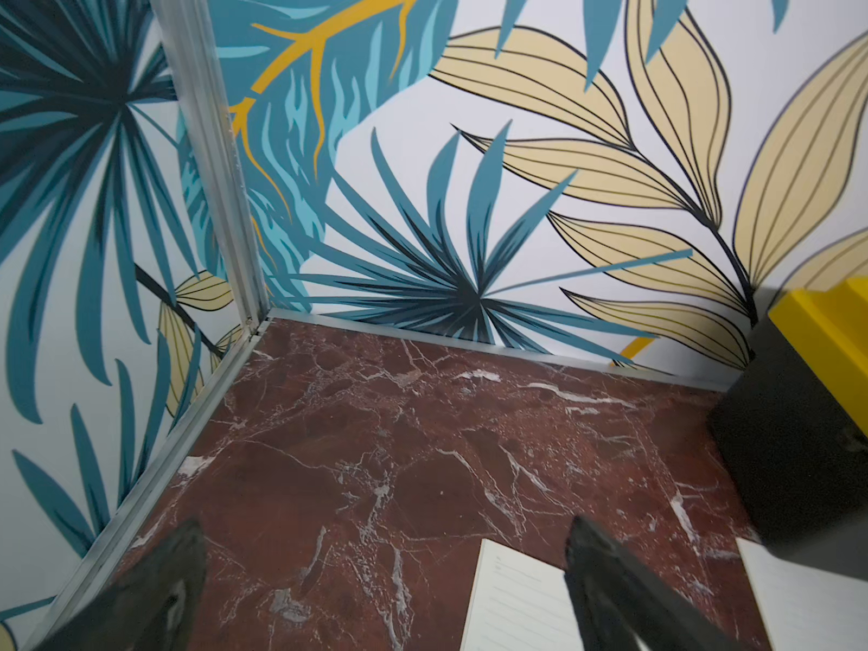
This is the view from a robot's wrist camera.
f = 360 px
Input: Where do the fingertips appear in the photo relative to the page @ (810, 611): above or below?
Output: above
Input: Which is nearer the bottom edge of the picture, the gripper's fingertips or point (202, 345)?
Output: the gripper's fingertips
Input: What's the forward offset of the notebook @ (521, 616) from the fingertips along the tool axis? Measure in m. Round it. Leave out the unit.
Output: 0.09
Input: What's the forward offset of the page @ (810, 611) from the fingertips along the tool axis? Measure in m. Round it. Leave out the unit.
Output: 0.09
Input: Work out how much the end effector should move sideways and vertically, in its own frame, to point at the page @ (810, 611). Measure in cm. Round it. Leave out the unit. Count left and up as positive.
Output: (-33, -22)
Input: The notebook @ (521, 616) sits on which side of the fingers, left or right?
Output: right
